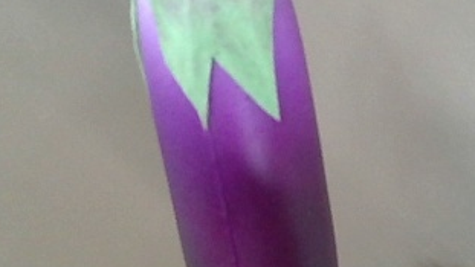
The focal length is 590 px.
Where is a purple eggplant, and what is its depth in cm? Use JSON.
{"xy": [217, 32], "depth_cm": 11.7}
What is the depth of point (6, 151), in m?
0.42
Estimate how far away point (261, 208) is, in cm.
12.8
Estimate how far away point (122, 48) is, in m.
0.40
